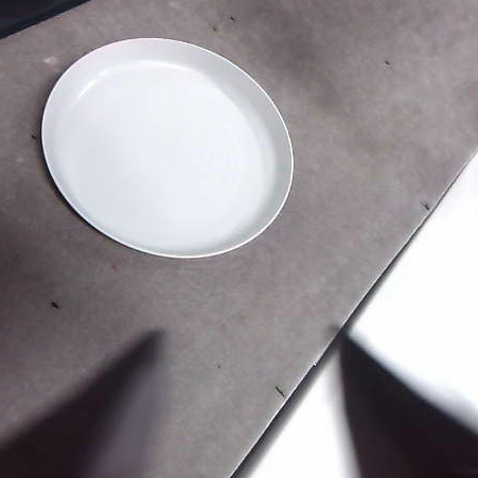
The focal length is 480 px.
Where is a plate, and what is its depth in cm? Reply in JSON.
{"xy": [166, 144], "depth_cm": 37.1}
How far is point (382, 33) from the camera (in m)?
0.51
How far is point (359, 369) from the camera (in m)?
0.10
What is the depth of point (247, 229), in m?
0.36
